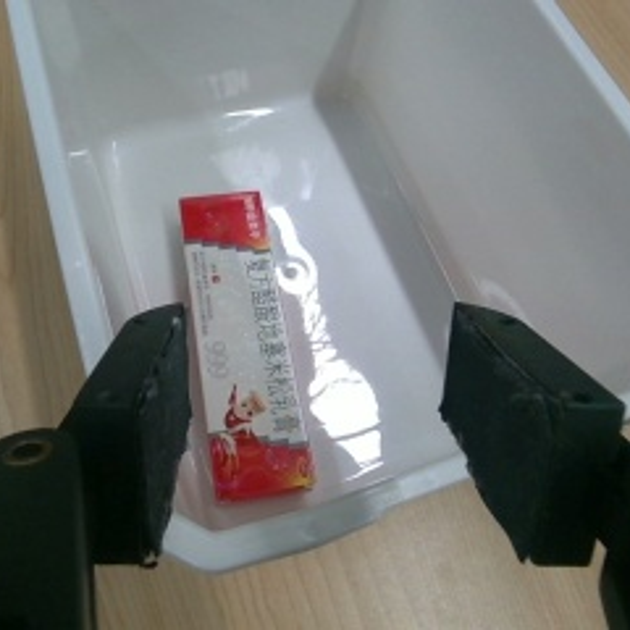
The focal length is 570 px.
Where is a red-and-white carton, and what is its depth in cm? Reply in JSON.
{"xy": [248, 355], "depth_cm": 24.3}
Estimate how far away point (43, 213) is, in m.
0.30
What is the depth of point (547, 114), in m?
0.21
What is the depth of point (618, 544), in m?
0.07
